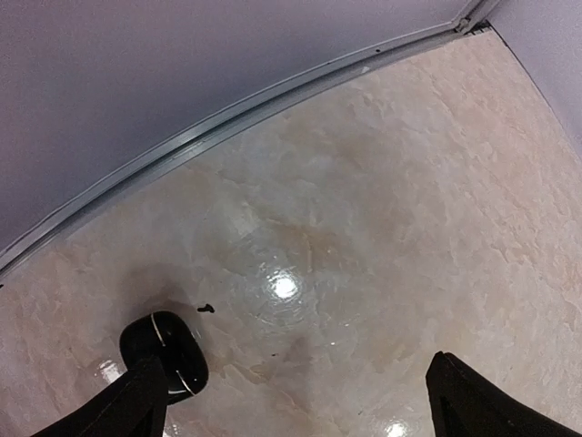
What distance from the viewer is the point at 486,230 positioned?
0.246 m

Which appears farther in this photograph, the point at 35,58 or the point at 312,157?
the point at 312,157

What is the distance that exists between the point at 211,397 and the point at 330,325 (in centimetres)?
9.0

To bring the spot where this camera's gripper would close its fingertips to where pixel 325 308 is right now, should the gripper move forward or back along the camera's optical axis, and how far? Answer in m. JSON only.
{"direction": "forward", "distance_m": 0.109}

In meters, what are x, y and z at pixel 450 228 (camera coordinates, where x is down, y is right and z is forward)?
(0.007, 0.128, 0.237)

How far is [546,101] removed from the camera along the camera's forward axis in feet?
1.077

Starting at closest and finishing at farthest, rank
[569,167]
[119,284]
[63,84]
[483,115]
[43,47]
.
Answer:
[43,47]
[63,84]
[119,284]
[483,115]
[569,167]

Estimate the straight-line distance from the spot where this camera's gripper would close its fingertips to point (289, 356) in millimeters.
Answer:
103

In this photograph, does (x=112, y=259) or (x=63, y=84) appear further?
(x=112, y=259)

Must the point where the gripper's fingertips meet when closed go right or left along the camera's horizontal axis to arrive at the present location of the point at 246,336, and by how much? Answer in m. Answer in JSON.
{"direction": "left", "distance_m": 0.029}

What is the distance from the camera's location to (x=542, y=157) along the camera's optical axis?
29.2 centimetres

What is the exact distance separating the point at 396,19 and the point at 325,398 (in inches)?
14.54

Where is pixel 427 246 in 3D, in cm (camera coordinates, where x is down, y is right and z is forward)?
(2.1, 10.3, 22.9)

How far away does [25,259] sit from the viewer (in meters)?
0.167

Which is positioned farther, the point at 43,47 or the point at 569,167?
the point at 569,167

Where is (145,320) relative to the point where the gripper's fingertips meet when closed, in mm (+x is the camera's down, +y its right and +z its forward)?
(6, -84, 68)

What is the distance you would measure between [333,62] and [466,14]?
0.272 m

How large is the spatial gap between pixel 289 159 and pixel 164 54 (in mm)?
110

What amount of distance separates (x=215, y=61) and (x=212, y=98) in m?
0.042

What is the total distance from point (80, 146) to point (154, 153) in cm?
5.5

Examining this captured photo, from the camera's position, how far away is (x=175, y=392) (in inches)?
6.07

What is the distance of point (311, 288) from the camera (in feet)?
0.669

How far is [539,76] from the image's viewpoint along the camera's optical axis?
34.1cm

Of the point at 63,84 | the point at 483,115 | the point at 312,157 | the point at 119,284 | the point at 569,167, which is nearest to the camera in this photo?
the point at 63,84

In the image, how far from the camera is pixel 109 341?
6.67 inches

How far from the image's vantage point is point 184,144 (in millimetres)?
218

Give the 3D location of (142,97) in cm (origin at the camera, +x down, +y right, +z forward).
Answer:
(-8.2, -10.1, 19.2)
